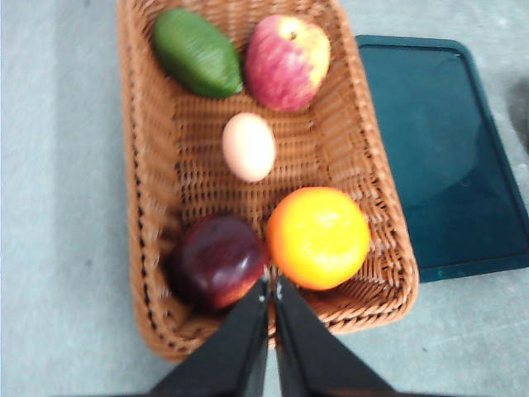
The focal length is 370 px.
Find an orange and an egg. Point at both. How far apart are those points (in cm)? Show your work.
Orange: pixel (316, 227), depth ≈ 26.4 cm
Egg: pixel (249, 142), depth ≈ 29.6 cm
Offset across the image ≈ 8.2 cm
Depth offset = 29.6 - 26.4 = 3.2 cm
Distance = sqrt(offset across the image^2 + depth offset^2) = sqrt(8.2^2 + 3.2^2) = 8.8 cm
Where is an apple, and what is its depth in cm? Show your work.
Pixel: (289, 49)
Edge pixels: (271, 108), (300, 19)
Apparent span = sqrt((300 - 271)^2 + (108 - 19)^2) = 94 px
Real span ≈ 7.7 cm
Distance = focal length * real span / apparent span = 370 * 7.7 / 94 = 30.3 cm
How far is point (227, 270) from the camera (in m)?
0.24
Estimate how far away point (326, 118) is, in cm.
34.9
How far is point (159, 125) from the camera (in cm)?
30.0
